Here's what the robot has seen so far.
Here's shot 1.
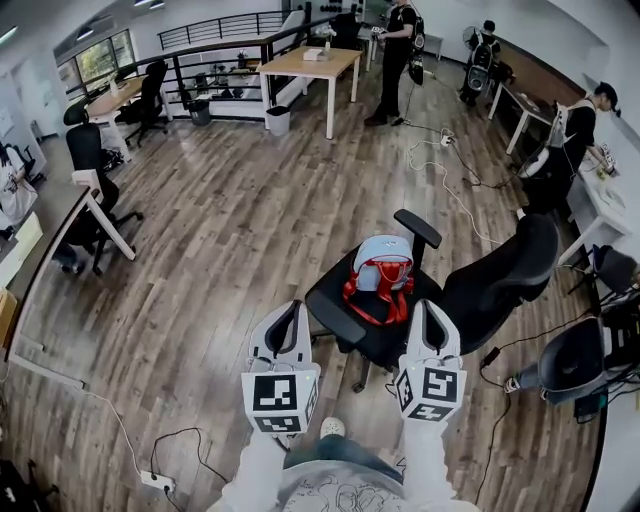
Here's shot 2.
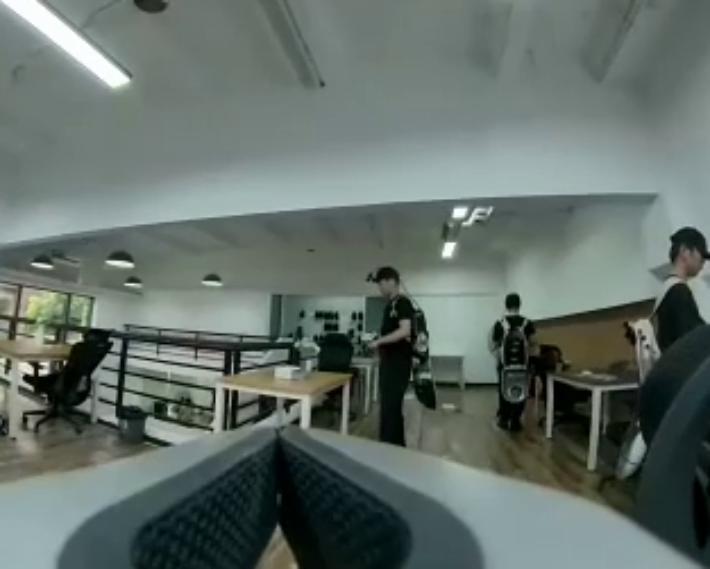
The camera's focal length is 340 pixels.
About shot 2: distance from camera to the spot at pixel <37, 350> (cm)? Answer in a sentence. Its depth is about 231 cm.
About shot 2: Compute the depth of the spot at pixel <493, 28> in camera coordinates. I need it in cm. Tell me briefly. 237 cm or so.
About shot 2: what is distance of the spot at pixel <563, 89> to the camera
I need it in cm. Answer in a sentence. The spot at pixel <563, 89> sits about 258 cm away.
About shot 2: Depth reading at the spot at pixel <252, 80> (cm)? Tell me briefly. Looks like 298 cm.
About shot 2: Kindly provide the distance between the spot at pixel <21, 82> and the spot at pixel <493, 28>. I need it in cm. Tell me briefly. ~480 cm
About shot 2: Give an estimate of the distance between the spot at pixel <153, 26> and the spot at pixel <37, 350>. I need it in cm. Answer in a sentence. My estimate is 314 cm.
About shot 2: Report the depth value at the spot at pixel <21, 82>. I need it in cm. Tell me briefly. Looks like 227 cm.
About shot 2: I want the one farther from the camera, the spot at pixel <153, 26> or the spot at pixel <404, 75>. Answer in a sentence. That's the spot at pixel <404, 75>.
